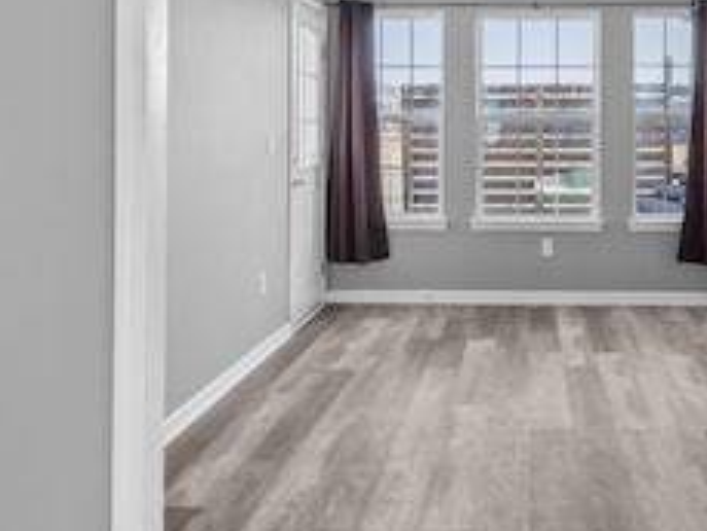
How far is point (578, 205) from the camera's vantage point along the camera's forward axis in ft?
22.8

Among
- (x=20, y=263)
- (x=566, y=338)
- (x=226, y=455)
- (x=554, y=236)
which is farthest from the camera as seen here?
(x=554, y=236)

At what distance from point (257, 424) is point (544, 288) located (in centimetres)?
325

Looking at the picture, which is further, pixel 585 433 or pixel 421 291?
pixel 421 291

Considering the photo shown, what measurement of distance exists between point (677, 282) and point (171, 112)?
4.12m

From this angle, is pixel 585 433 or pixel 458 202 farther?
pixel 458 202

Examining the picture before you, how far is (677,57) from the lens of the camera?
6654 mm

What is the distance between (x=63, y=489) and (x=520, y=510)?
151 cm

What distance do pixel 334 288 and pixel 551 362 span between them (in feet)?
7.40

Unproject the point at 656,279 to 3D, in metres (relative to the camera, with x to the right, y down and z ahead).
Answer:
(2.17, 0.10, 6.81)

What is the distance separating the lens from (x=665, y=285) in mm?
6799

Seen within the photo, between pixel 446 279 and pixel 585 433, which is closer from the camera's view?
pixel 585 433

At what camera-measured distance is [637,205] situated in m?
6.84

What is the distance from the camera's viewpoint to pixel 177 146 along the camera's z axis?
13.7 ft

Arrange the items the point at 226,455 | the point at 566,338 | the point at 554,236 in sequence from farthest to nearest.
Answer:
the point at 554,236 → the point at 566,338 → the point at 226,455

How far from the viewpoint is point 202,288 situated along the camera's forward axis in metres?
4.55

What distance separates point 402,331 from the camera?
6.16m

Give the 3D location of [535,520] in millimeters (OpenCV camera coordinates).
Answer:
(589, 789, 3169)

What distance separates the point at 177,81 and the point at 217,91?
0.52 meters

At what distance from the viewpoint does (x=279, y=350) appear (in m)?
5.73

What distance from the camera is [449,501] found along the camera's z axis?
132 inches

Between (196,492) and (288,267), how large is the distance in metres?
2.63

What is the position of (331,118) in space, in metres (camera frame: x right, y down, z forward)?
(-0.13, -1.05, 6.91)
